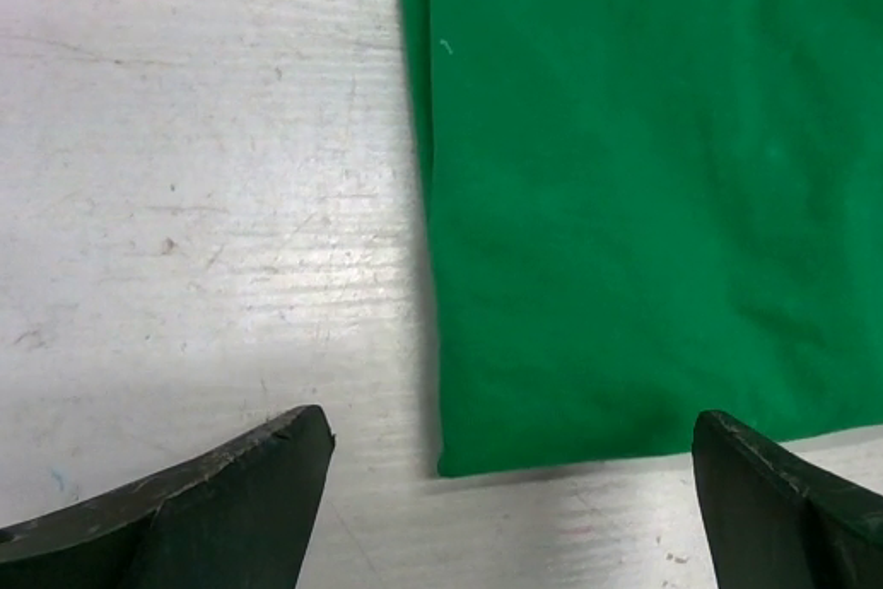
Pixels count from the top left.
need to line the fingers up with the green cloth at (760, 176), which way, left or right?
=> Right
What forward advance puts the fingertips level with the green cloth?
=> 7.7 cm
